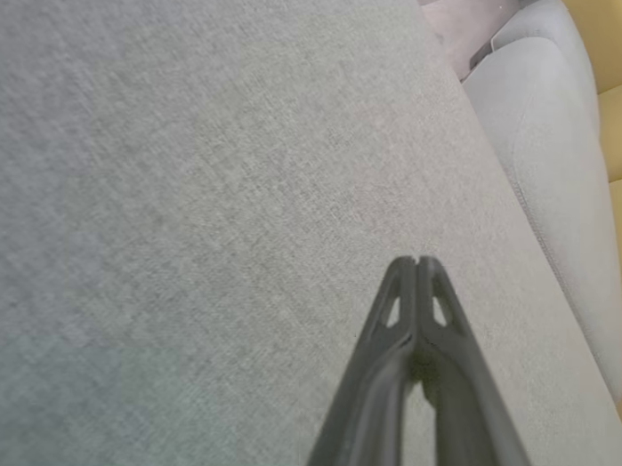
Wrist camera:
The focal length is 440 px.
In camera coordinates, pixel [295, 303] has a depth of 6.3 in.
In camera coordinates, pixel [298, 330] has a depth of 6.2 in.
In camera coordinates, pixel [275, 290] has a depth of 6.1 in.
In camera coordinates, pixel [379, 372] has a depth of 2.7 in.
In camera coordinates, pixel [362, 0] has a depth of 10.2 in.
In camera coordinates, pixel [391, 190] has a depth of 8.5 in.
